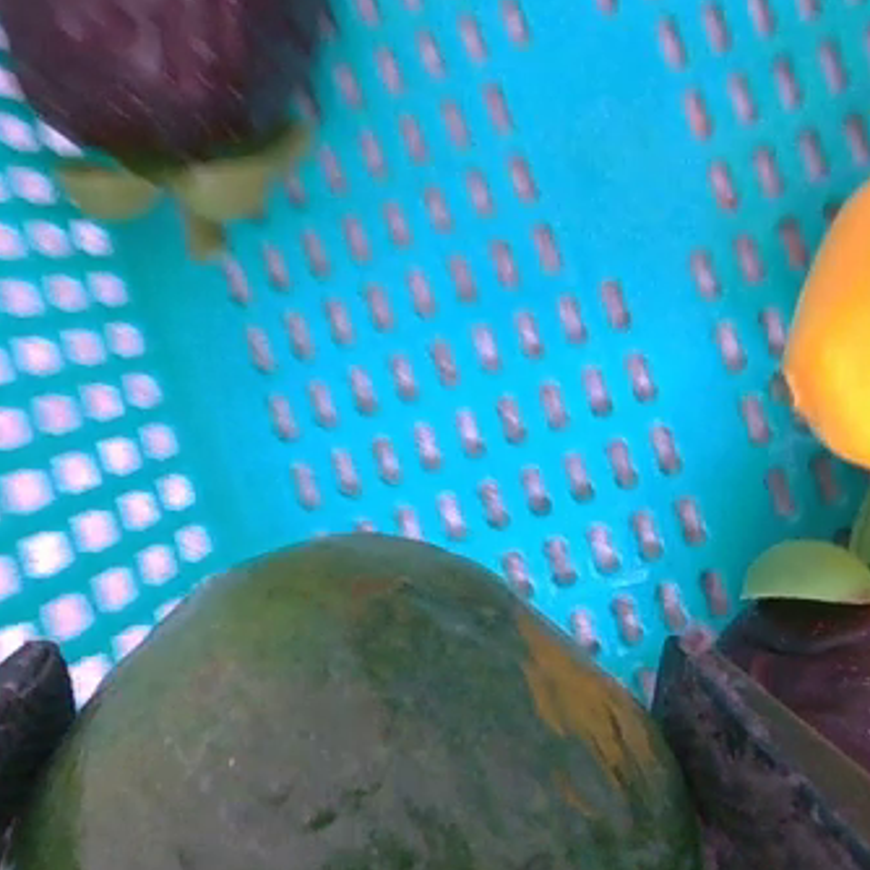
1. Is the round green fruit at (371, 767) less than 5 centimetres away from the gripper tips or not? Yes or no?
Yes
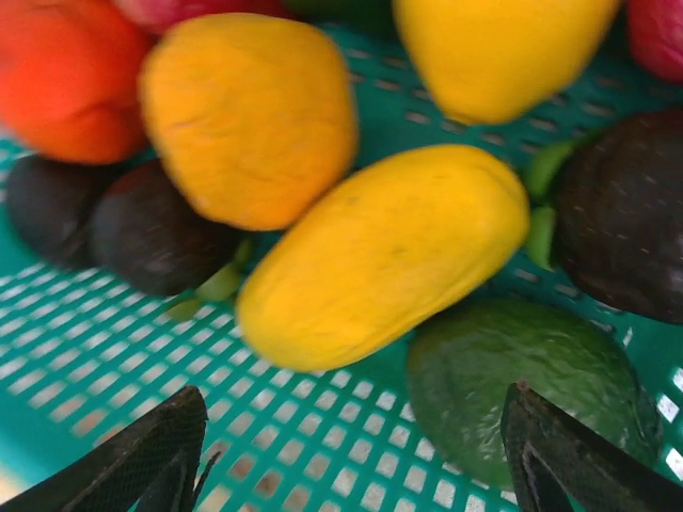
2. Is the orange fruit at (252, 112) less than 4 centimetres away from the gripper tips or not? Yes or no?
No
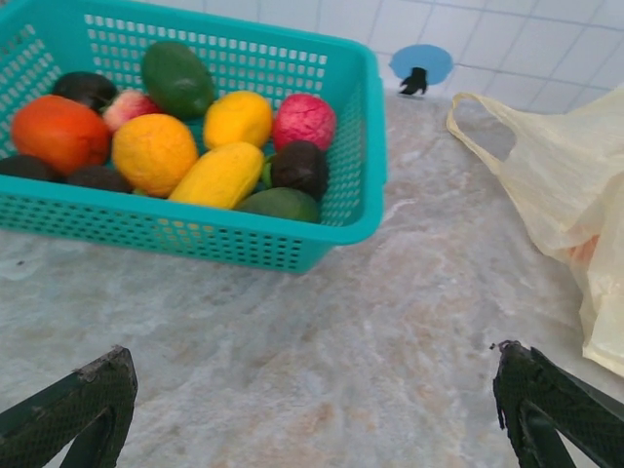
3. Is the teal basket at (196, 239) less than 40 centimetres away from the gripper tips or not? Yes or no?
Yes
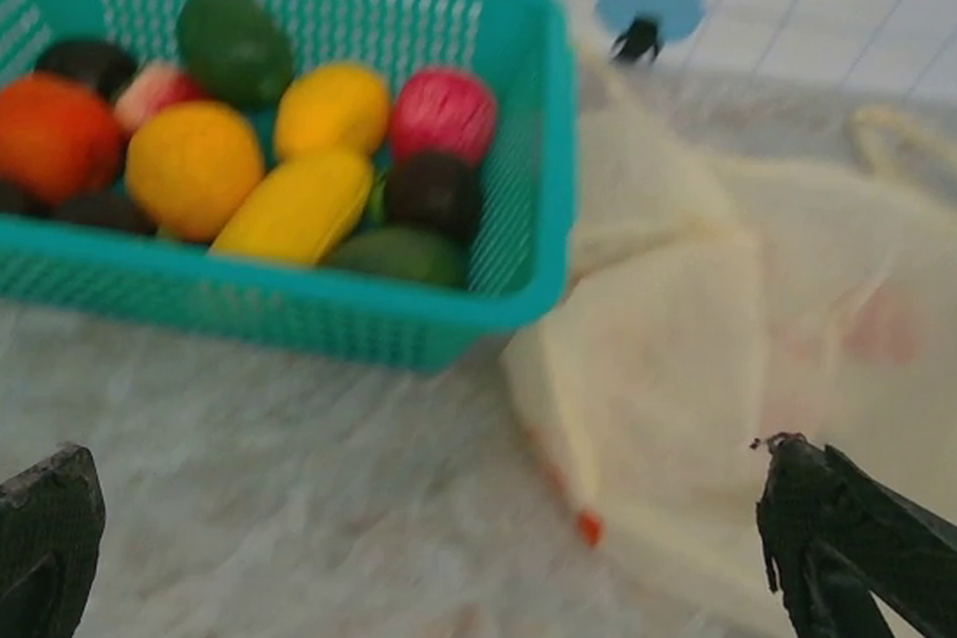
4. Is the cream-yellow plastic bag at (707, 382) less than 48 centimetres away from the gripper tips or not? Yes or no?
Yes
